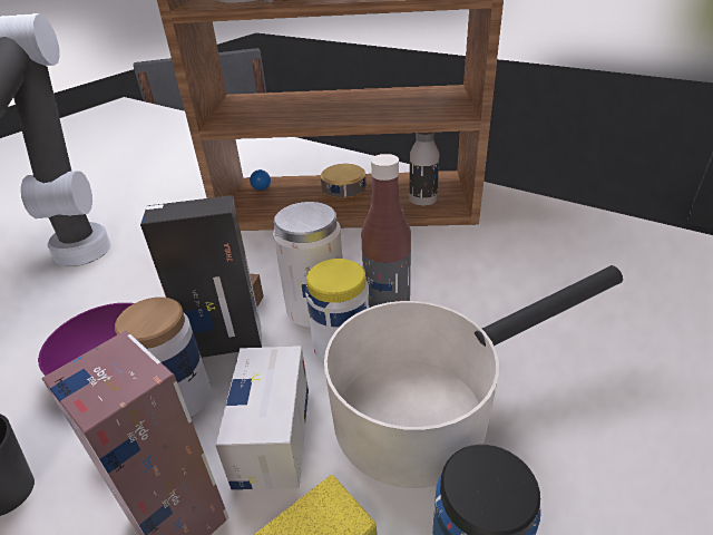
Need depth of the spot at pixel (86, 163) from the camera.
Estimated at 116.0 centimetres.
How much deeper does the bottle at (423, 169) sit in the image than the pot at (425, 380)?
Roughly 26.9 centimetres farther from the camera.
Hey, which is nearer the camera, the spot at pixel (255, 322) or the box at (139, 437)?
the box at (139, 437)
